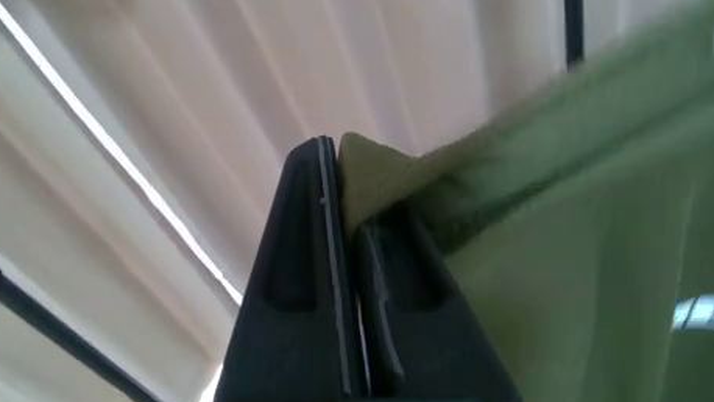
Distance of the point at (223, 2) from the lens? ~26.3 inches.
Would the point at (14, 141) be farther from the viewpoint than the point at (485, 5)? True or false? False.
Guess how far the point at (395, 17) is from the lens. ~32.2 inches.
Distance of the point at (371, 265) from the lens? ~3.7 inches.
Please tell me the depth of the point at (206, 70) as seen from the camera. ~27.2 inches.
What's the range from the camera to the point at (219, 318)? ~38.9 inches.
